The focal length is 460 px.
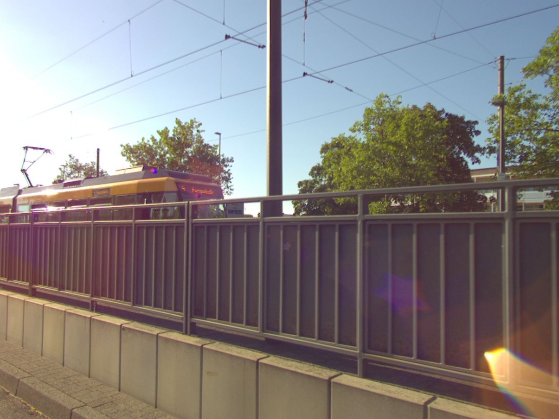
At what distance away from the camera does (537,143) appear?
87.0 feet

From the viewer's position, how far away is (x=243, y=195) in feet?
9.99

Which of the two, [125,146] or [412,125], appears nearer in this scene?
[412,125]

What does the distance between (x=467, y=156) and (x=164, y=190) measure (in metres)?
29.3

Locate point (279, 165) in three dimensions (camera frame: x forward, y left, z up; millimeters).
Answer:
(3074, 1, 280)

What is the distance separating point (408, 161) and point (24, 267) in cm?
2849

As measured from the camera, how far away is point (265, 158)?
10.3ft

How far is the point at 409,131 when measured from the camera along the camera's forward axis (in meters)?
29.1

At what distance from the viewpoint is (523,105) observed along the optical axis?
24.0 metres

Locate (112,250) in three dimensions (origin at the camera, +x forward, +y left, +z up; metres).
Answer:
(4.01, 1.49, -0.35)

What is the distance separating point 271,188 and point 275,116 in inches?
18.7

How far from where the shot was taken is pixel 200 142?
46.7 meters

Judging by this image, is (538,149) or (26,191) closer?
(26,191)

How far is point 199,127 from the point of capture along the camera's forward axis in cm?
4561

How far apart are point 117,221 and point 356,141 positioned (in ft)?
94.9

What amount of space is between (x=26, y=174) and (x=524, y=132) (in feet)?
83.9

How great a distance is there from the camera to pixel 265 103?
316 centimetres

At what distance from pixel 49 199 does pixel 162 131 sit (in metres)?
25.7

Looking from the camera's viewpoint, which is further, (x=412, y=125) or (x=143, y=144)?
(x=143, y=144)

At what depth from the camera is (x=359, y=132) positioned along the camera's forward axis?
32.0m

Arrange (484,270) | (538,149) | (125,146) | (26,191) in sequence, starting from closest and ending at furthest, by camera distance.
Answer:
1. (484,270)
2. (26,191)
3. (538,149)
4. (125,146)

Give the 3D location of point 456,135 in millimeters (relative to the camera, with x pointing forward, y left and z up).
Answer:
(36560, -13367, 5509)

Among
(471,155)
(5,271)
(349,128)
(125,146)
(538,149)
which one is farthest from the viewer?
(125,146)
